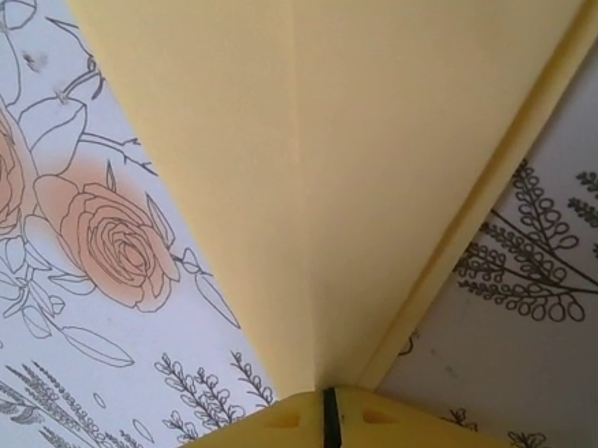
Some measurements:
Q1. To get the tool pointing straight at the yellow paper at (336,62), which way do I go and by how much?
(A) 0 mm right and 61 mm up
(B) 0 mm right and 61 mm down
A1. A

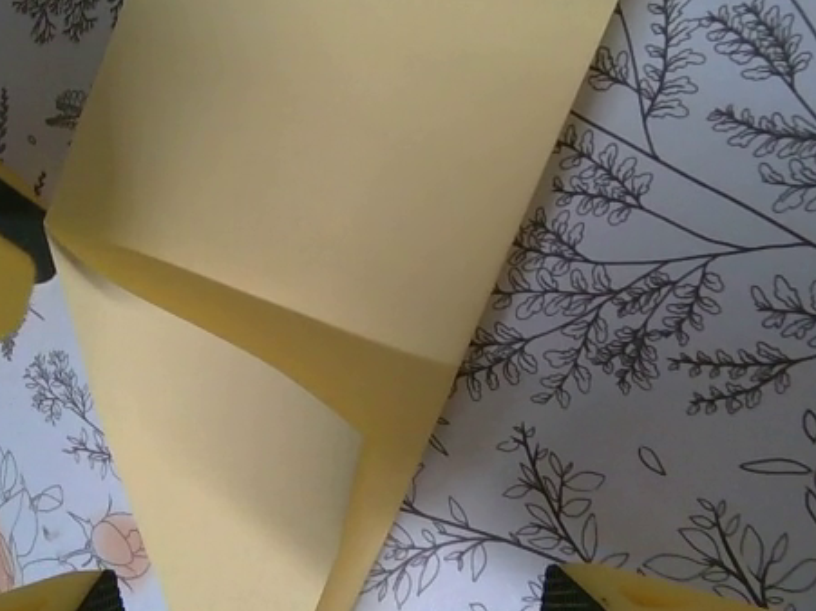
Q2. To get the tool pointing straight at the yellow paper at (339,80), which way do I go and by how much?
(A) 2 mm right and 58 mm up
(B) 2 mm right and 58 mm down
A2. A

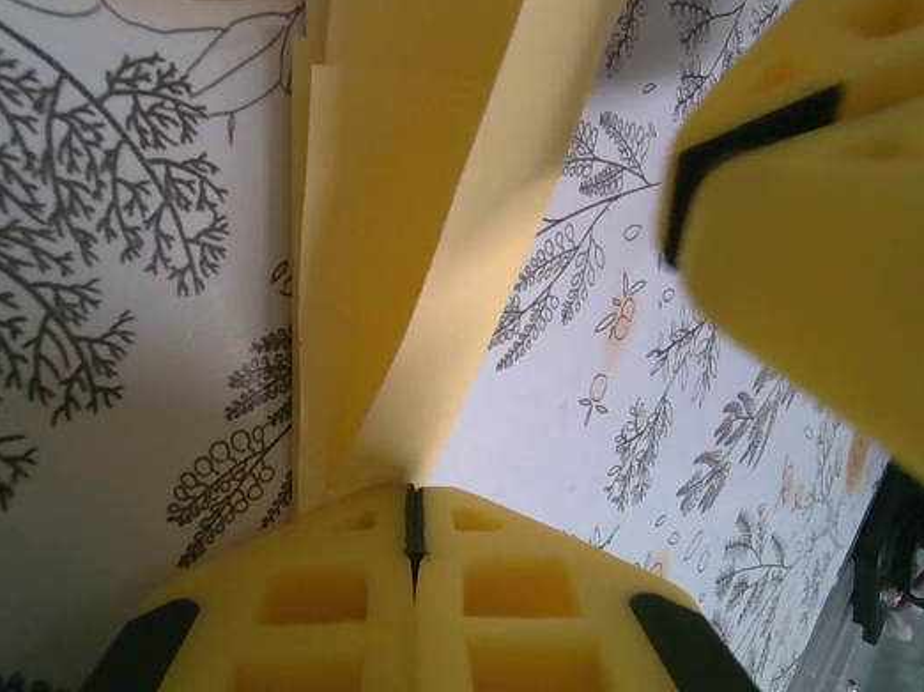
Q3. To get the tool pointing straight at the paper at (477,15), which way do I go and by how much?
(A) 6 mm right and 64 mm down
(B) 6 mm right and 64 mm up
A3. B

